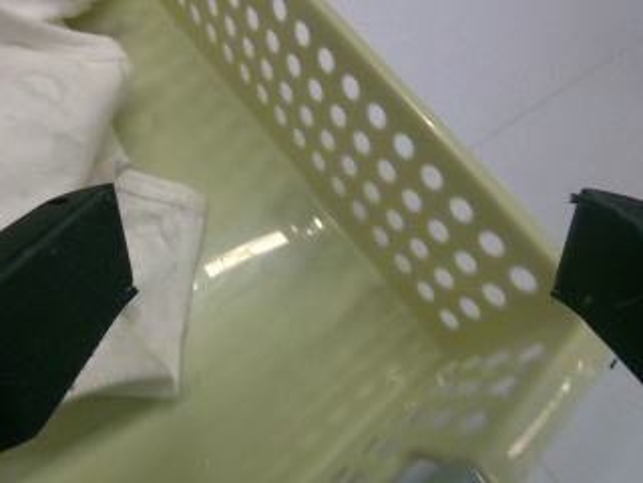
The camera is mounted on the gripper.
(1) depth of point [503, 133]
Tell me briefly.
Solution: The picture puts point [503, 133] at a depth of 0.265 m.
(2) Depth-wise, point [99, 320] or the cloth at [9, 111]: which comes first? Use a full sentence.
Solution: Depth-wise, of point [99, 320] and the cloth at [9, 111], the nearer is point [99, 320].
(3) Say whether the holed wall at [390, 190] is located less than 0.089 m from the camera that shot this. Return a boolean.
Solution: False
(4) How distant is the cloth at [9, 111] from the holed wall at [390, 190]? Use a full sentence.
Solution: The Euclidean distance from the holed wall at [390, 190] to the cloth at [9, 111] measures 0.145 m.
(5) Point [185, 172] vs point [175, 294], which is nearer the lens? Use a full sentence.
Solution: Comparing point [185, 172] with point [175, 294], the nearer to the camera is point [175, 294].
